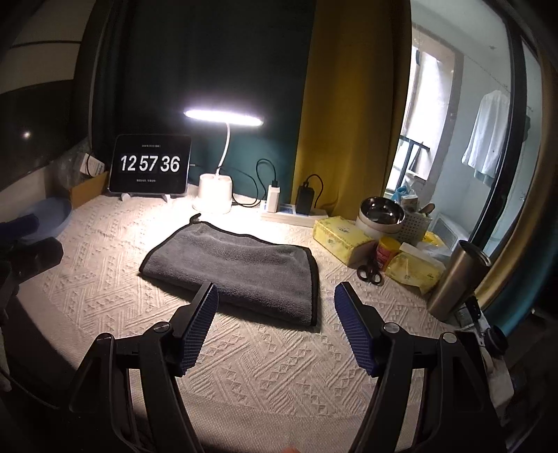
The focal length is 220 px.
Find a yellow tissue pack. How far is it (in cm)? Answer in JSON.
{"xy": [338, 235], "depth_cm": 44.6}
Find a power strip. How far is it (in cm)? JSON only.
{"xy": [285, 214], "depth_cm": 54.7}
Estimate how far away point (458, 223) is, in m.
1.82
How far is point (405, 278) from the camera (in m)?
0.38
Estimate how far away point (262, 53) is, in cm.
39.9
